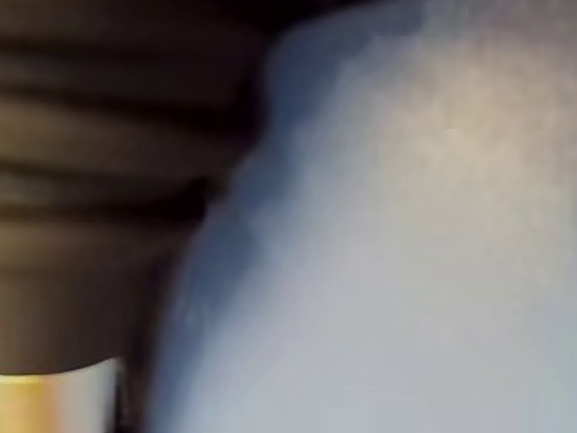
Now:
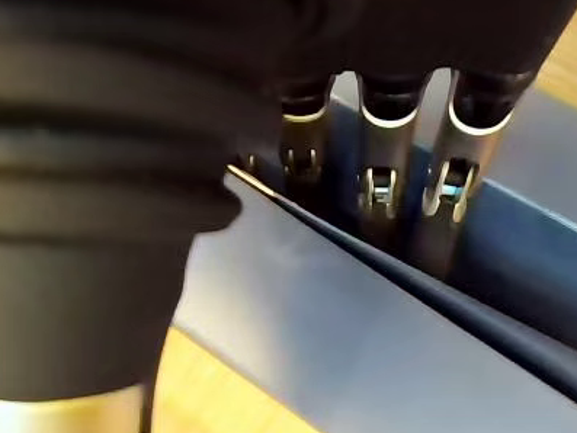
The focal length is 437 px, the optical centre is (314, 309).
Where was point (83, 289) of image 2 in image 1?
on the gripper
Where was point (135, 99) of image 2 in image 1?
on the gripper
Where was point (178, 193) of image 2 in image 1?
on the gripper
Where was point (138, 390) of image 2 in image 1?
on the gripper
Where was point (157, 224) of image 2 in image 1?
on the gripper
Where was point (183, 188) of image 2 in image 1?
on the gripper
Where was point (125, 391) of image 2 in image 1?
on the gripper
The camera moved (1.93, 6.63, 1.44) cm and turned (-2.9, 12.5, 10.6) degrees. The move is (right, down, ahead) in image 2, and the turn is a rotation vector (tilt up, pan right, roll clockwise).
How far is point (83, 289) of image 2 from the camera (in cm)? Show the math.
Match in image 1: it moves with the camera, so can't triangulate
Depth by eye: about 5.0 cm
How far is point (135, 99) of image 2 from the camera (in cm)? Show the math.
Match in image 1: it moves with the camera, so can't triangulate
Depth by eye: about 4.5 cm
